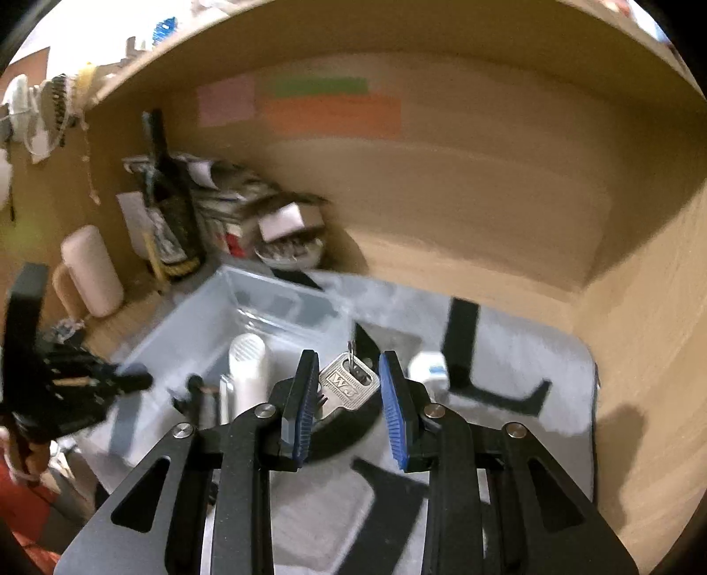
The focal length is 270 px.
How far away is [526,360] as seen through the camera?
270mm

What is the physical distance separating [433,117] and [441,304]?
0.813 feet

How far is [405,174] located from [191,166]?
0.30 m

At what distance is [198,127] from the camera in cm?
40.3

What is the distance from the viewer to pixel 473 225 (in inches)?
13.47

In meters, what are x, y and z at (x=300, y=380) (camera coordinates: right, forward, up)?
(-0.017, 0.097, -0.032)

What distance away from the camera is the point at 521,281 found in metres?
0.35

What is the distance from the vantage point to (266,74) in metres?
0.31

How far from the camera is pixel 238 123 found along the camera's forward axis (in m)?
0.38

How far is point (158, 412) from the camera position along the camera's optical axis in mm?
220

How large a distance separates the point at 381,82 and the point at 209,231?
333 mm

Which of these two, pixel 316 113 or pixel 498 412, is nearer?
pixel 498 412

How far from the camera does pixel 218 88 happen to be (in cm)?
34.1

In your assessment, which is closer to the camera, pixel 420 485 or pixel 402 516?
pixel 402 516

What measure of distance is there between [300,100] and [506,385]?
1.512ft

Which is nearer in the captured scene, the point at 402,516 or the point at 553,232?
the point at 402,516

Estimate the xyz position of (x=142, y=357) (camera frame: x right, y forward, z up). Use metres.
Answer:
(-0.191, 0.199, -0.059)

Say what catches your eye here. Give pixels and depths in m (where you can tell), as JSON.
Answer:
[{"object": "clear plastic bin", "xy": [186, 336]}, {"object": "grey mat", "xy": [527, 354], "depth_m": 0.274}]
